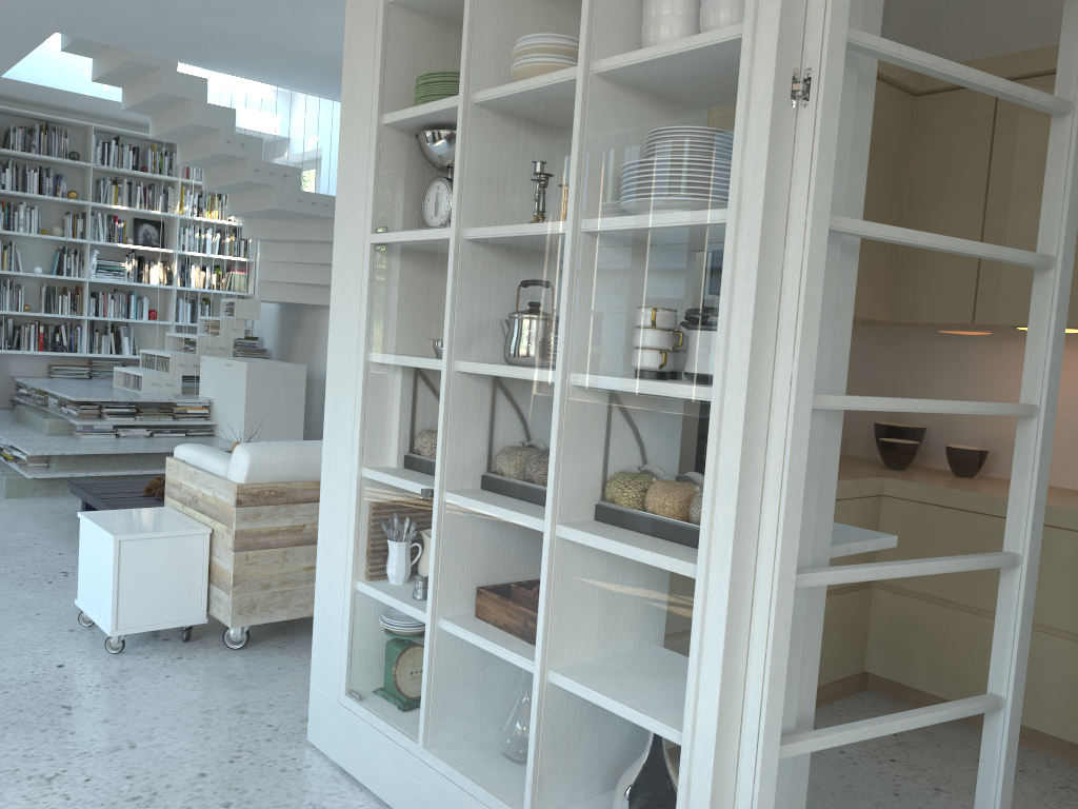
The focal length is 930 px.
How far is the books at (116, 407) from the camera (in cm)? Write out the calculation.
Edge pixels: (102, 407), (133, 407)
Physical span ≈ 25.4 cm
Span in pixels = 133 − 102 = 31 px
Distance from the camera = focal length × physical span / span in pixels = 930 × 25.4 / 31 = 762.0 cm
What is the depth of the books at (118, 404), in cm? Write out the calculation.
Edge pixels: (96, 402), (135, 402)
Physical span ≈ 31.7 cm
Span in pixels = 135 − 96 = 39 px
Distance from the camera = focal length × physical span / span in pixels = 930 × 31.7 / 39 = 755.9 cm
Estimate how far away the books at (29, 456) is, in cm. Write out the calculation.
Edge pixels: (11, 452), (47, 459)
Physical span ≈ 26.8 cm
Span in pixels = √((47 − 11)² + (459 − 452)²) = 37 px
Distance from the camera = focal length × physical span / span in pixels = 930 × 26.8 / 37 = 673.6 cm
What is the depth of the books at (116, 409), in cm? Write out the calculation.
Edge pixels: (102, 408), (134, 409)
Physical span ≈ 26.2 cm
Span in pixels = √((134 − 102)² + (409 − 408)²) = 32 px
Distance from the camera = focal length × physical span / span in pixels = 930 × 26.2 / 32 = 761.4 cm
